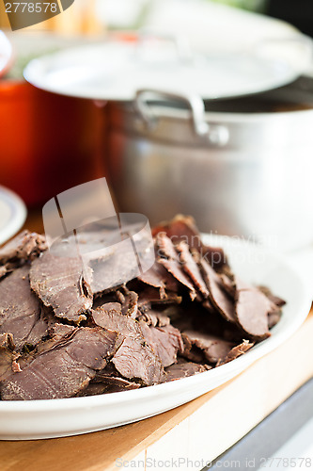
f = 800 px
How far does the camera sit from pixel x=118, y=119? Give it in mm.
810 mm
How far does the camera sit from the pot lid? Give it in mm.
853 mm
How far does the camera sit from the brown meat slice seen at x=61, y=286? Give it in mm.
578 mm
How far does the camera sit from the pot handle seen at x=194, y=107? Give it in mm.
734 mm
